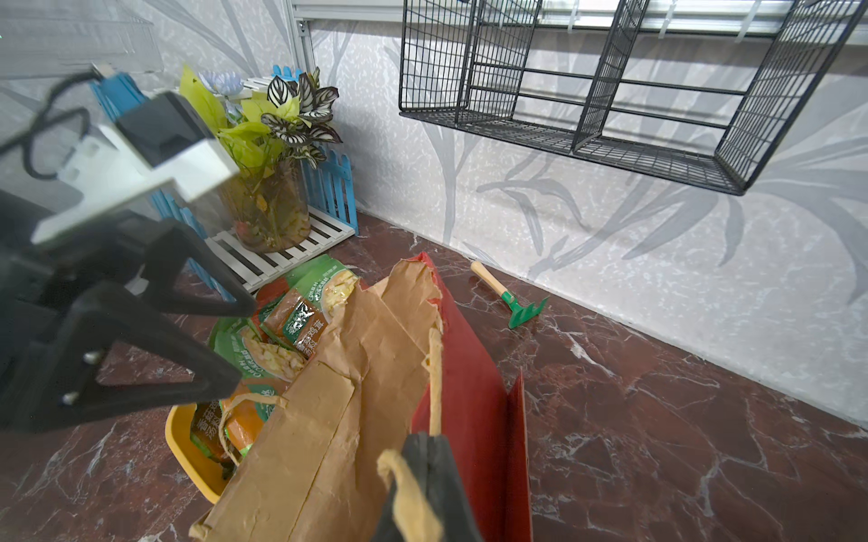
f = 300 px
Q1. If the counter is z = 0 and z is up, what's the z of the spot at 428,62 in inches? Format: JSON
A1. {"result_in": 12.3}

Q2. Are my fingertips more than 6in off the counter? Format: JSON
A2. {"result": true}

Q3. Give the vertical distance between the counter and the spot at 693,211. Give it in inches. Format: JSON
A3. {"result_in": 7.1}

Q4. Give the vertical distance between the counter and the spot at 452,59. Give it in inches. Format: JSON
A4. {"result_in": 12.6}

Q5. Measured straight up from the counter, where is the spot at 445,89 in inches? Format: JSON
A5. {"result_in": 10.9}

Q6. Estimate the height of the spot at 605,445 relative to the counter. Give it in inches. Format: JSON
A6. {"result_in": 0.0}

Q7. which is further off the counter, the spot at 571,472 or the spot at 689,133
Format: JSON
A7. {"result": "spot at 689,133"}

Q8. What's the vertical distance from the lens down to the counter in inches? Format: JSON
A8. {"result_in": 14.7}

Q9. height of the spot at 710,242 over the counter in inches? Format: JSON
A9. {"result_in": 5.8}

